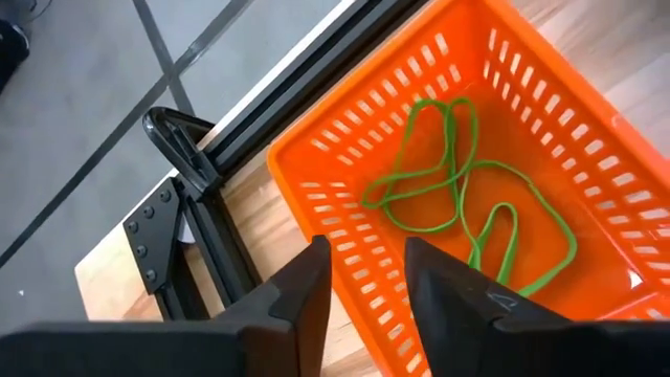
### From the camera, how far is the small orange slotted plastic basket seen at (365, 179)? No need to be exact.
0.19 m.

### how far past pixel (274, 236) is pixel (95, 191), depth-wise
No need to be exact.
1.51 m.

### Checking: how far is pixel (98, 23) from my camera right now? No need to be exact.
1.84 m.

